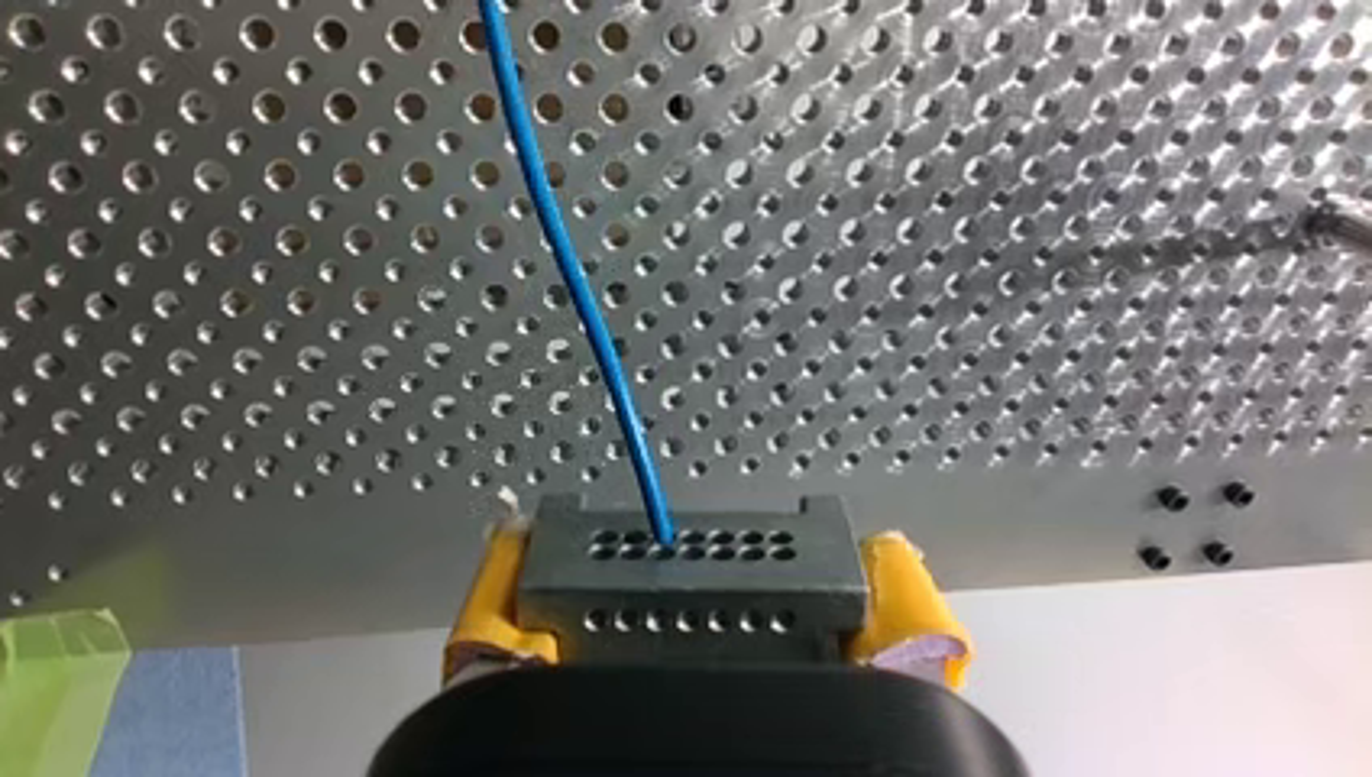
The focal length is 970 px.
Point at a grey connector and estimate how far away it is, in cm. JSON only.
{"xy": [681, 561], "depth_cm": 12.2}
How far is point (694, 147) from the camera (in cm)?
30.8
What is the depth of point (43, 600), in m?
0.352
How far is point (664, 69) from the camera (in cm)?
29.6
